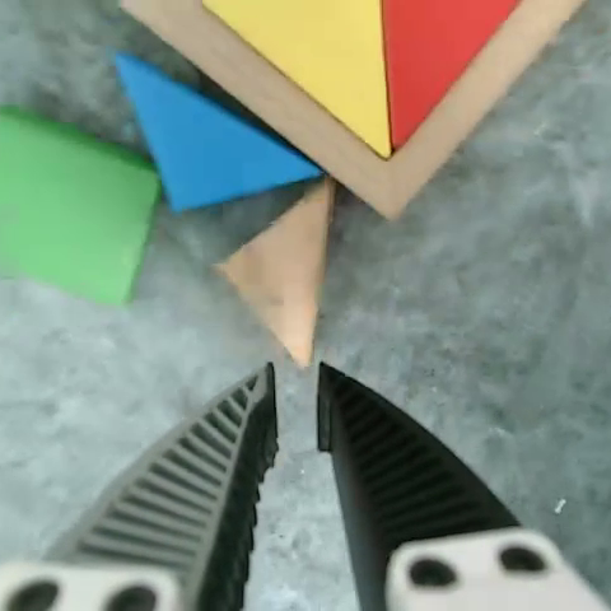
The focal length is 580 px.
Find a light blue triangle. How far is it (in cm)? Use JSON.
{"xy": [199, 145], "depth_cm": 11.6}
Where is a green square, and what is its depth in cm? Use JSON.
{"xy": [63, 205], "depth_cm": 12.1}
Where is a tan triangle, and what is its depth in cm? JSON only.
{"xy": [284, 270], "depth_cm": 13.2}
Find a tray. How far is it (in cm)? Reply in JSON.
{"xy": [446, 127], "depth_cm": 11.4}
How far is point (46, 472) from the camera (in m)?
0.170
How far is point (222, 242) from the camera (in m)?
0.137
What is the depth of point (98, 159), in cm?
11.7
